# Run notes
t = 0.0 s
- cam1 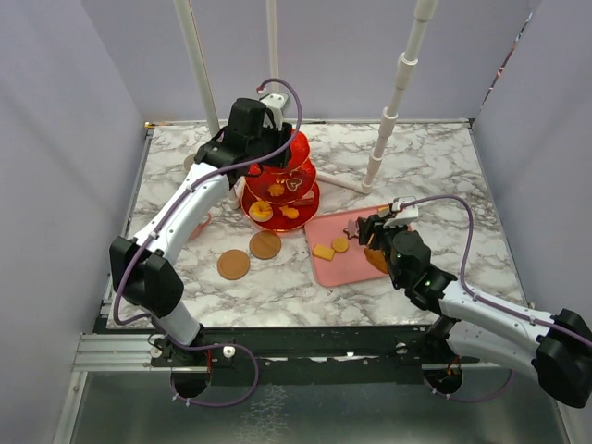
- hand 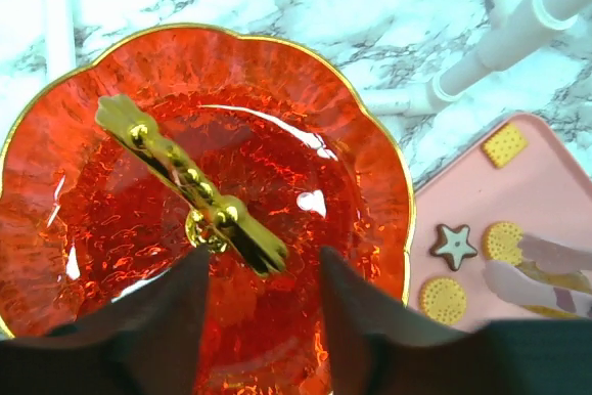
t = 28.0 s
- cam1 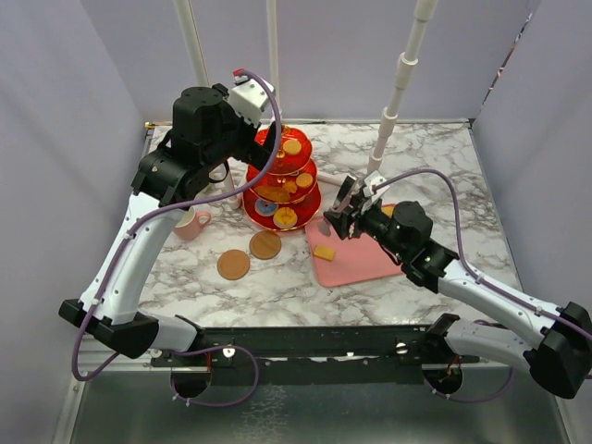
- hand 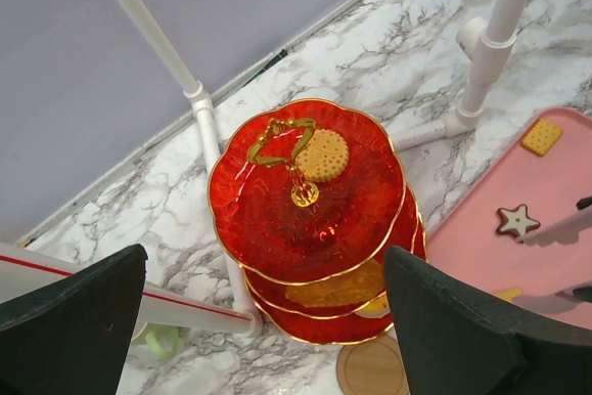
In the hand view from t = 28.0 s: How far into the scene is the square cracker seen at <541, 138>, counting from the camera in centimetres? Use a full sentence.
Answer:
From where the picture was taken, the square cracker seen at <541, 138> is about 52.3 centimetres away.
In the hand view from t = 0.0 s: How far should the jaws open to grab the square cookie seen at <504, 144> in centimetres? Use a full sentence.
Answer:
From the image, the width of the square cookie seen at <504, 144> is estimated at 3.3 centimetres.
